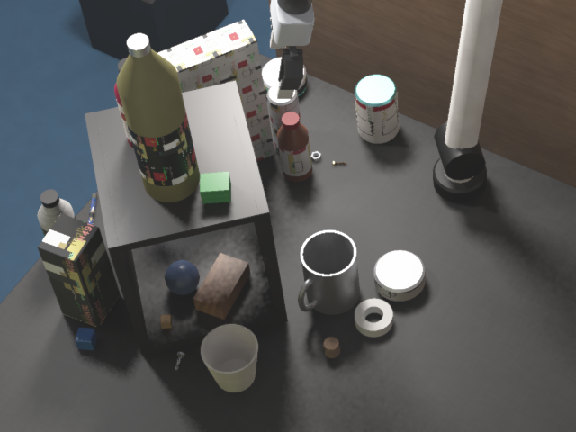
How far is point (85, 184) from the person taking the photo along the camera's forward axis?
159.76 inches

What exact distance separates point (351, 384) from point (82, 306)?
0.46 m

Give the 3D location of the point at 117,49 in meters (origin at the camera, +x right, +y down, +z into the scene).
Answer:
(-0.461, -0.449, 4.270)

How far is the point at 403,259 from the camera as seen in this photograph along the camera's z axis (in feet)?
8.63

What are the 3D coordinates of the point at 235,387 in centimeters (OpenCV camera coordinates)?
(-8.4, 27.4, 253.0)

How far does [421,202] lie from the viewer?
8.994 feet

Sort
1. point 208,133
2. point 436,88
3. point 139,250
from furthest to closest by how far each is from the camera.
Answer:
point 436,88, point 139,250, point 208,133

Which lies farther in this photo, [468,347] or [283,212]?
[283,212]

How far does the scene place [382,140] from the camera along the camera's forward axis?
2.82 m

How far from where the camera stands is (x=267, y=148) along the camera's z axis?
2.82 metres

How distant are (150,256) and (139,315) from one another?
0.21 m

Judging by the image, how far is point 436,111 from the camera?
307.1 cm

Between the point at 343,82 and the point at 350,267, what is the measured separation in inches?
28.77

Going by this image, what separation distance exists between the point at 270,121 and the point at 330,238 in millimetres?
369

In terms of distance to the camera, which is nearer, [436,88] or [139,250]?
[139,250]

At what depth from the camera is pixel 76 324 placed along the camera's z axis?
265.6cm

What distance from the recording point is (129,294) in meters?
2.47
